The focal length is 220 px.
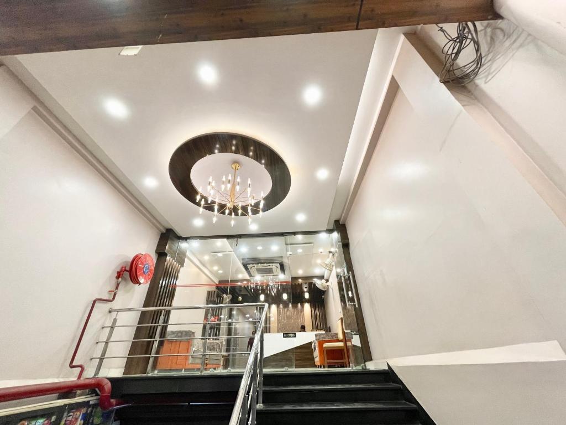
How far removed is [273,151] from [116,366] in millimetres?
4194

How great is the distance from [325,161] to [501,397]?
275 centimetres

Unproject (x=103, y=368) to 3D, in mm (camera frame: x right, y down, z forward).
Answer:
(-2665, 2313, 3312)

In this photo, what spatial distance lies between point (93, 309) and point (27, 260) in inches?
43.2

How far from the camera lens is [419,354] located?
226 centimetres

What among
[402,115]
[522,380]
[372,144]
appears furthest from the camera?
[372,144]

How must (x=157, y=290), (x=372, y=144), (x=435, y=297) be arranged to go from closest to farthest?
(x=435, y=297) < (x=372, y=144) < (x=157, y=290)

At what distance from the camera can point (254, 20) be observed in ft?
4.21

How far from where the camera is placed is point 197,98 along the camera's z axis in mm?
2469

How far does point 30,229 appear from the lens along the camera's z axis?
2396mm

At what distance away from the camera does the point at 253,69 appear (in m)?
2.25

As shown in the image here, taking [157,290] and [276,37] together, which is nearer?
[276,37]

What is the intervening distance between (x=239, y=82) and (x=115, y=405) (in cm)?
390

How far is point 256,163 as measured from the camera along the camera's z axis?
10.8 ft

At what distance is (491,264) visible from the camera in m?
1.44

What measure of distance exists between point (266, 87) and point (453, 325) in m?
2.78

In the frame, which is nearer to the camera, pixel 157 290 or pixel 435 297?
pixel 435 297

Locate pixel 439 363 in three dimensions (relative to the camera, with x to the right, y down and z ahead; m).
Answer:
(1.32, 1.27, 1.88)

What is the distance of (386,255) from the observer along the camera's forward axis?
2998 mm

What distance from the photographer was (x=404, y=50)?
2.12 metres

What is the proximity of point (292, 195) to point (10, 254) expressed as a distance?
3.41 metres

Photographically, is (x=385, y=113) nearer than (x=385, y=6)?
No

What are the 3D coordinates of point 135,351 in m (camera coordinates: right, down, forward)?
(-2.56, 2.40, 3.87)
